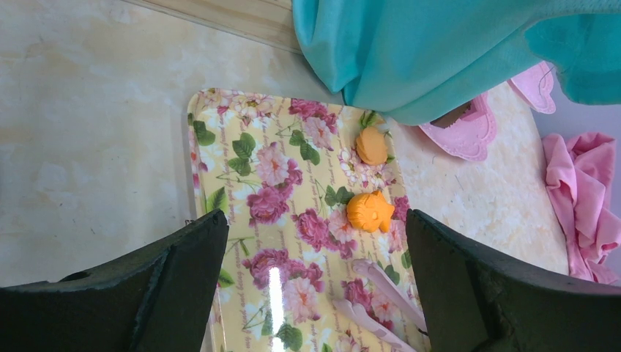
Of the two objects the floral tray located at column 279, row 169 and the orange snack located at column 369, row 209, the farther one from the fingertips is the orange snack.
In the frame, the teal cloth located at column 412, row 55 relative to the floral tray located at column 279, row 169 is on the right.
The way the teal cloth located at column 412, row 55 must go, vertically in the frame, to land at the floral tray located at column 279, row 169 is down.
